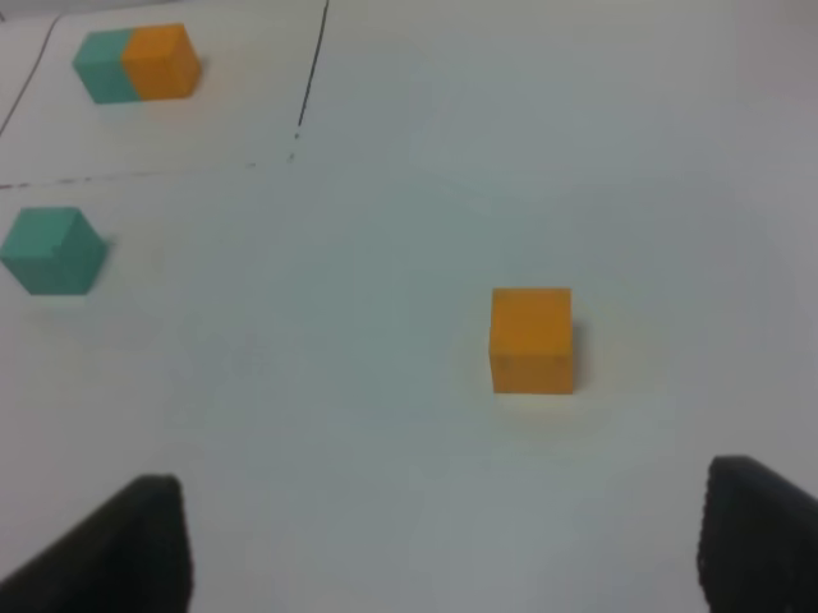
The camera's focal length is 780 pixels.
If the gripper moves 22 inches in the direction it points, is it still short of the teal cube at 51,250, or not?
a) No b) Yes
a) No

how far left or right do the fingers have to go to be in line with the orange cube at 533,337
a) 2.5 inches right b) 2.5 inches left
a) 2.5 inches right

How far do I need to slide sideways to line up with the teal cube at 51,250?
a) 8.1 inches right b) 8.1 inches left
b) 8.1 inches left

